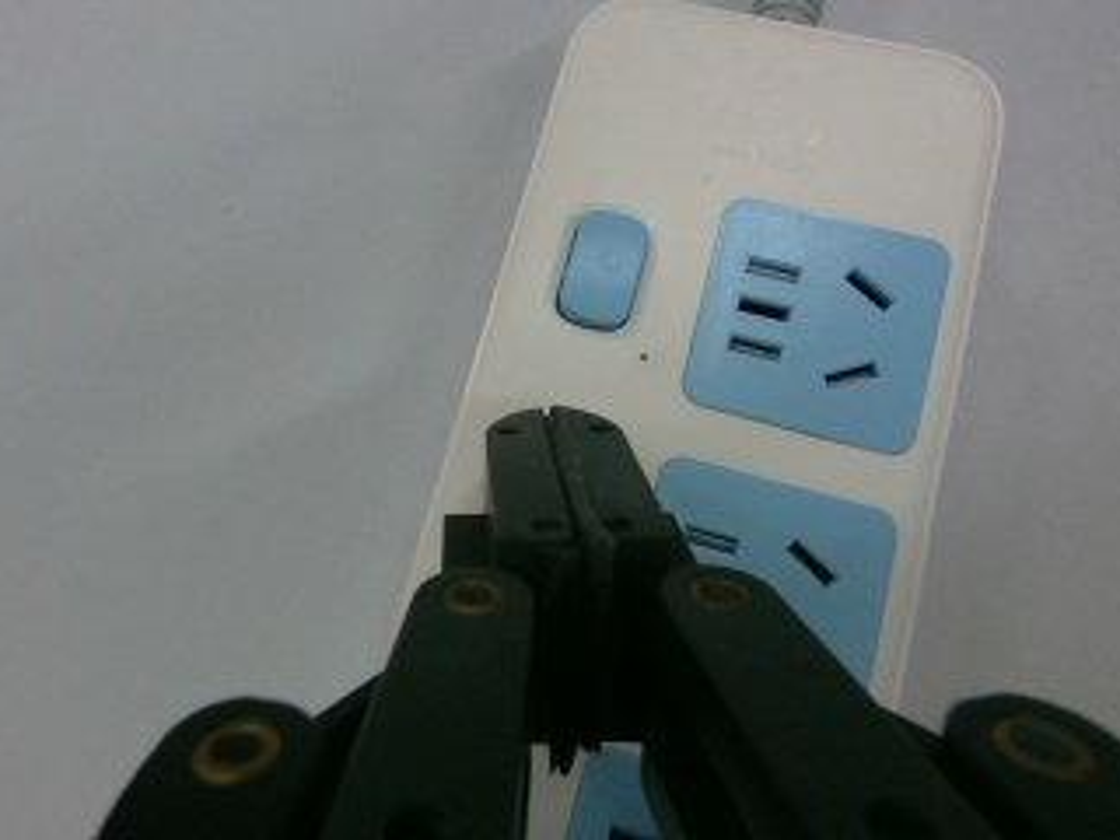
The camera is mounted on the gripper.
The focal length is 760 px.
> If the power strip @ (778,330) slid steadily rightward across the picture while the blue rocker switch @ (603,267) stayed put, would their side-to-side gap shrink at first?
no
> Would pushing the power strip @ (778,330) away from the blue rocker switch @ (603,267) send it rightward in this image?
yes
